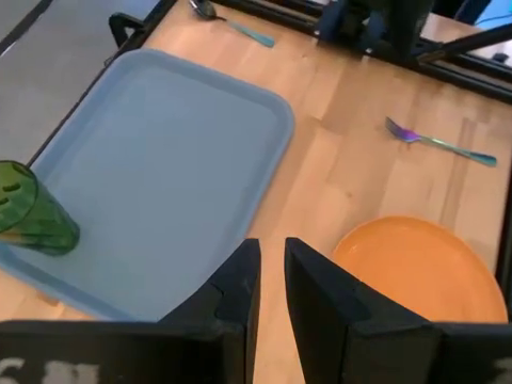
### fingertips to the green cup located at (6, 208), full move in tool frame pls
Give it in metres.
Go 0.298 m left, 0.106 m down and 0.299 m forward.

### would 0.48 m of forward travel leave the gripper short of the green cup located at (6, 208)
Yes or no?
no

